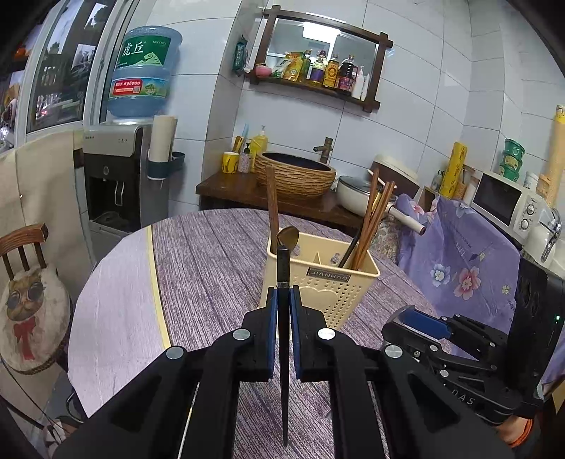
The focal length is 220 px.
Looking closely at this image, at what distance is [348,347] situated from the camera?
6.8cm

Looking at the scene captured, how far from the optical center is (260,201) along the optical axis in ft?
2.768

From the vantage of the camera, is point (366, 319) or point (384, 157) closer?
point (366, 319)

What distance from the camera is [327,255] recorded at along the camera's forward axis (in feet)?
1.009

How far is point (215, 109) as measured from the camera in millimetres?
785

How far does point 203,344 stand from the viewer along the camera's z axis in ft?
0.870

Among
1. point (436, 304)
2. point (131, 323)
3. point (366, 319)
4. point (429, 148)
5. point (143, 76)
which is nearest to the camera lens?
point (131, 323)

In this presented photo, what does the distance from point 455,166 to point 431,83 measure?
22.72 inches

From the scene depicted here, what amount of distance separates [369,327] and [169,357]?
0.384m

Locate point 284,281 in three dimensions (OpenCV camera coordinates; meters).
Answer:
(0.001, 0.026, 0.125)

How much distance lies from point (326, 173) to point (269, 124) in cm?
51.5

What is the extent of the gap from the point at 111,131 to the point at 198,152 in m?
0.398

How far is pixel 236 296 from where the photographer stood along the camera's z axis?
0.368 metres

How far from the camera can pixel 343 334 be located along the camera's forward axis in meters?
0.076

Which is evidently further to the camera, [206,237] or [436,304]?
[436,304]

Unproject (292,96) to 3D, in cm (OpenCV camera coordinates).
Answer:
(5.0, -78.1, 102.6)

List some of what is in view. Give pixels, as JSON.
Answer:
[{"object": "water jug", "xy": [143, 71]}]

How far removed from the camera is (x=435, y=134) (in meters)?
1.036
